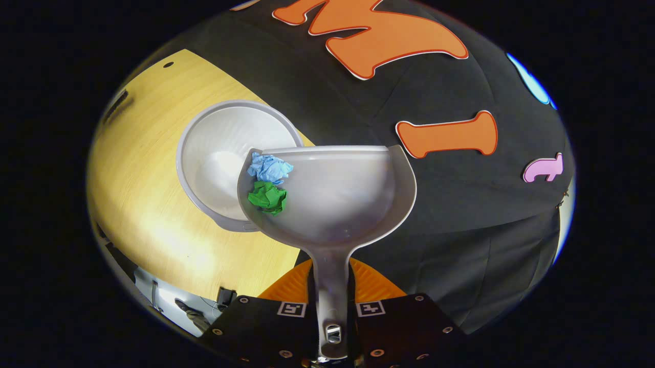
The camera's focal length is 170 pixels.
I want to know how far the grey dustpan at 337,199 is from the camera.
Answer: Approximately 17 centimeters.
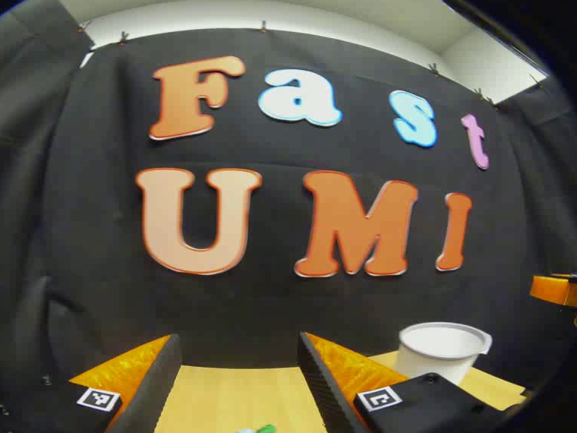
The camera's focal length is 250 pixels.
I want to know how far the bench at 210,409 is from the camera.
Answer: Approximately 40 centimeters.
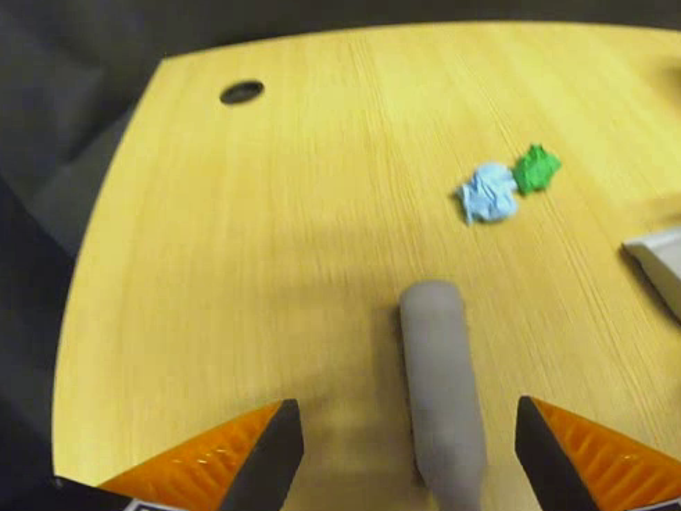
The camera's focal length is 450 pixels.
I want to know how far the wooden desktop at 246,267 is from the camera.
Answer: Approximately 34 centimeters.
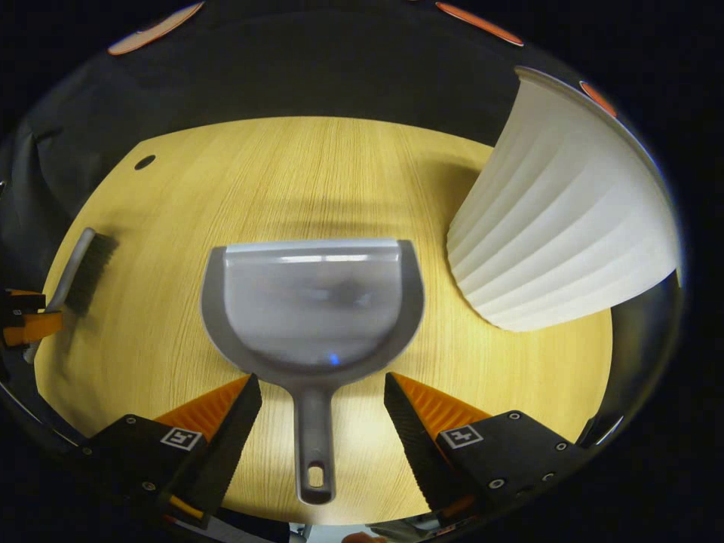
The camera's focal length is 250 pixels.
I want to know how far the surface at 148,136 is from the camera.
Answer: Approximately 31 centimeters.
